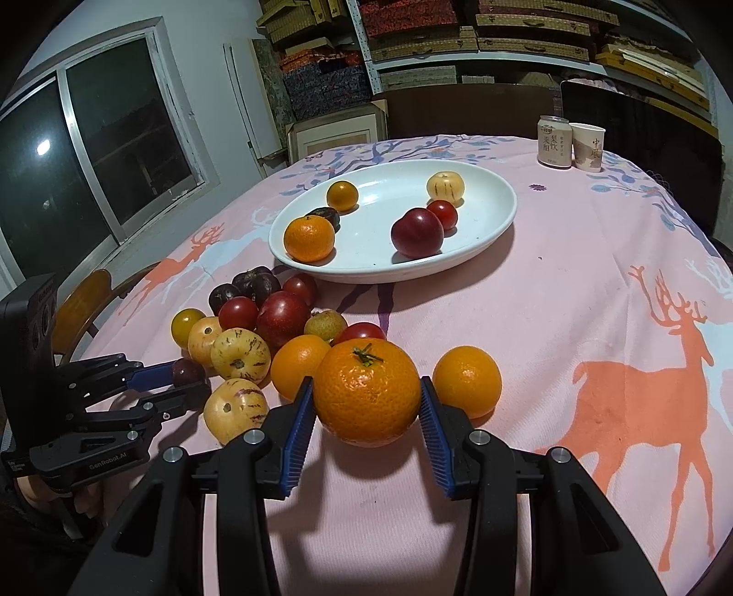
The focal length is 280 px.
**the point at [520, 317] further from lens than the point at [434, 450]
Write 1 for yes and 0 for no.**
1

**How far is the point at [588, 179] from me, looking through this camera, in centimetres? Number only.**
31.2

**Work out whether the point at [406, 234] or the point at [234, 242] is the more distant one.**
point at [234, 242]

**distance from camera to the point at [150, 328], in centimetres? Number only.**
26.7

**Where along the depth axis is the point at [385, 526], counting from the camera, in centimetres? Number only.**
10.1

